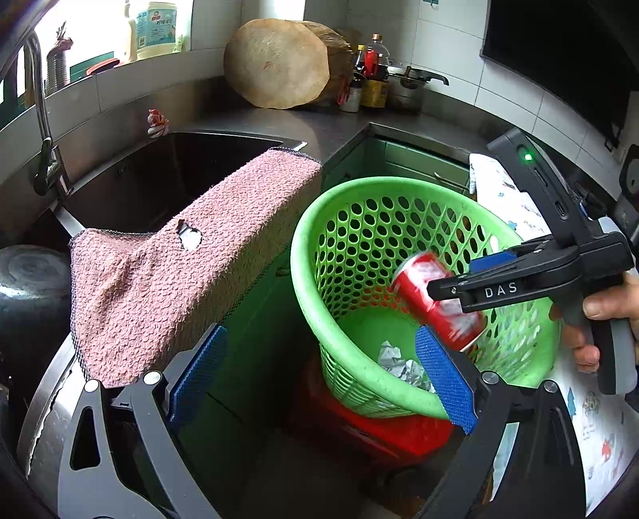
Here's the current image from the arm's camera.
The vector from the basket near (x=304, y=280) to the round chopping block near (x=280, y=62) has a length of 66.8 cm.
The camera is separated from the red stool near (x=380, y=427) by 29.2 cm.
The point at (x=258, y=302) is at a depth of 26.9 cm.
